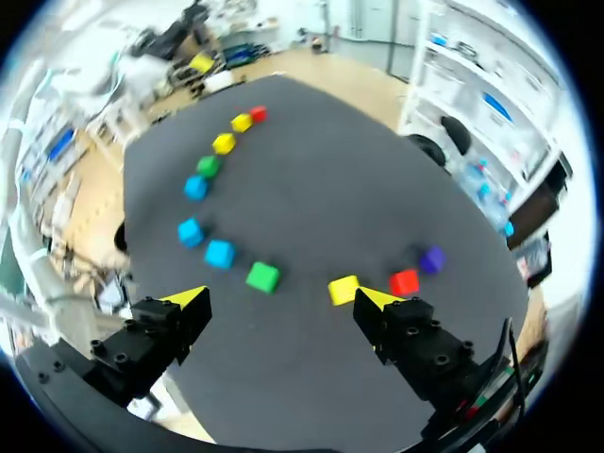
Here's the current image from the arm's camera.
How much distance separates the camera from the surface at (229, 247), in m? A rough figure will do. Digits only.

0.28

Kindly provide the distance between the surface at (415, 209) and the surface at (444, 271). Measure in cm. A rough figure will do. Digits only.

12

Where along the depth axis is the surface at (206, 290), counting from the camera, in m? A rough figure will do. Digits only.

0.10

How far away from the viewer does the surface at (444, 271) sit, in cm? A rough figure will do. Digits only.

25

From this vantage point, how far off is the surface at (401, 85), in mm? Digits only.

2171

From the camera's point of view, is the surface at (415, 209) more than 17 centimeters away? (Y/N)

Y.

